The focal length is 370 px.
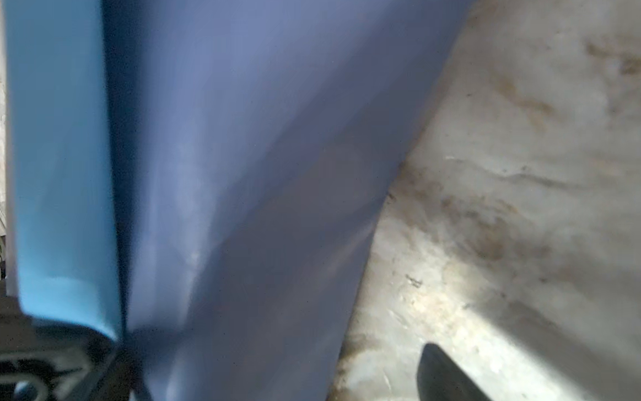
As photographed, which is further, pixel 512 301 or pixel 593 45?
pixel 512 301

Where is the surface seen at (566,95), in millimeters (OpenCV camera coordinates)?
(58, -24, 95)

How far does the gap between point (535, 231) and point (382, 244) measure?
44 millimetres

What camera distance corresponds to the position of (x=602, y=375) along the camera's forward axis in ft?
0.34

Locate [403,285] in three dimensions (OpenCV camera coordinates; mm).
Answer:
(26, 25, 130)

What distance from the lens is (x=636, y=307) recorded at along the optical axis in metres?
0.10

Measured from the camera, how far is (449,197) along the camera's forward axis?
0.12 metres

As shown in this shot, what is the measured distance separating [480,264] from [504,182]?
0.076 feet

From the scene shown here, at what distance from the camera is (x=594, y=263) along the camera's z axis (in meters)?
0.10

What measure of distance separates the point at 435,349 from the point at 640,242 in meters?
0.05

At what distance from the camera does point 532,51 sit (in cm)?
9.6

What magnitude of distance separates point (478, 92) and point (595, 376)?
71mm

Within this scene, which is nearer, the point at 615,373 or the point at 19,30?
the point at 19,30

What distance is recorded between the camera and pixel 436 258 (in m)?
0.12

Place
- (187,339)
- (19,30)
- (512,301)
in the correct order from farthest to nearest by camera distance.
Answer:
(512,301) > (187,339) > (19,30)

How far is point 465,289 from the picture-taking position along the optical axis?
0.12 meters

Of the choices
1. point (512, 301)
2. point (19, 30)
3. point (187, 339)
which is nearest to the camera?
point (19, 30)

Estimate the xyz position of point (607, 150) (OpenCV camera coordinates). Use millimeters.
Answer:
(65, -11, 93)

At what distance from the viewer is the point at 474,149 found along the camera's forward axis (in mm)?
109

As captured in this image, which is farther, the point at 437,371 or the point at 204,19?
the point at 437,371

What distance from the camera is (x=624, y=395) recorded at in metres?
0.10

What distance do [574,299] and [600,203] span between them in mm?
24
